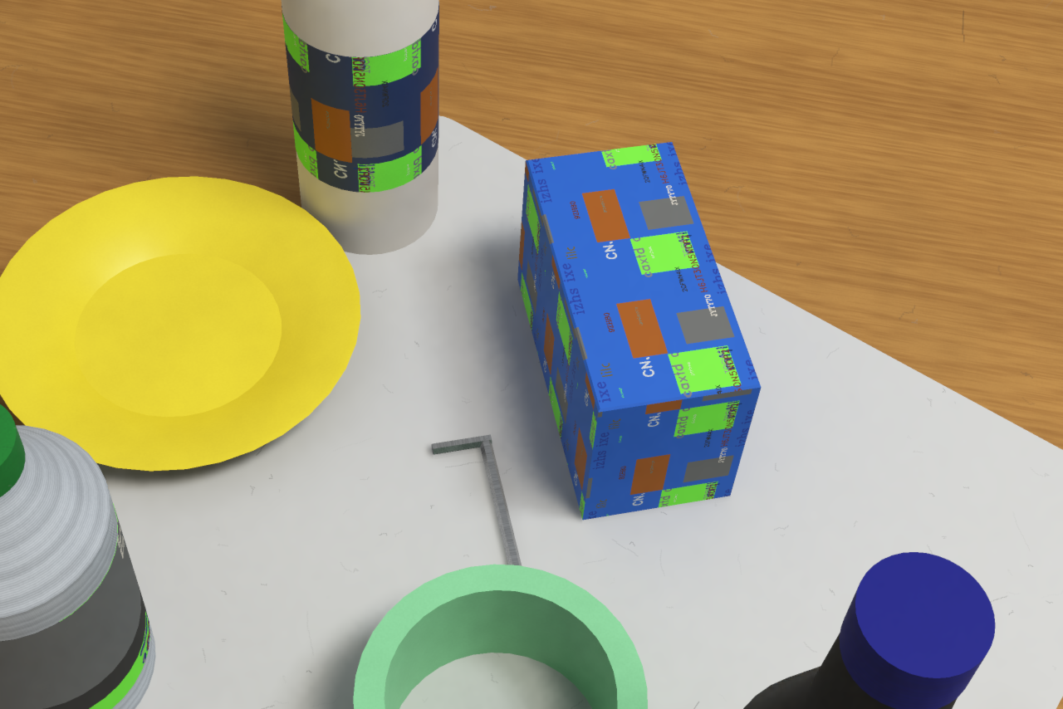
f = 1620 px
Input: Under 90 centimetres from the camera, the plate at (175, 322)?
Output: yep
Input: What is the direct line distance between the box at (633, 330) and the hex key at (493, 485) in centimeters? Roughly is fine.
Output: about 9 centimetres
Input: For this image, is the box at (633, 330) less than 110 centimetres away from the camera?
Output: yep
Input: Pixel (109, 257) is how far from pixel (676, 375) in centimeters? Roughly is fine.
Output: about 26 centimetres
